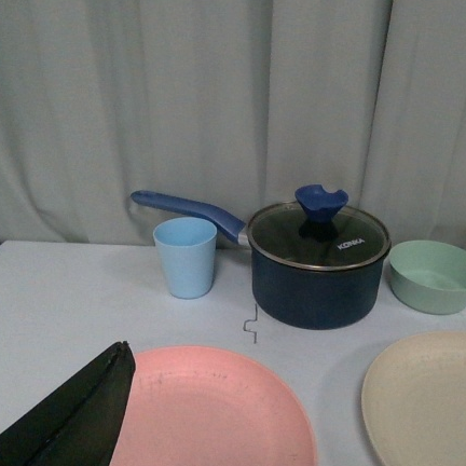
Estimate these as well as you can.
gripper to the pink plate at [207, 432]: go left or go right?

left

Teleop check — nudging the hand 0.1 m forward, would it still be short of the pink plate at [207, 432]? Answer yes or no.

yes

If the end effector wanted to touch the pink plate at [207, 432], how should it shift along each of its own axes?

left 0.055 m, down 0.251 m, forward 0.170 m

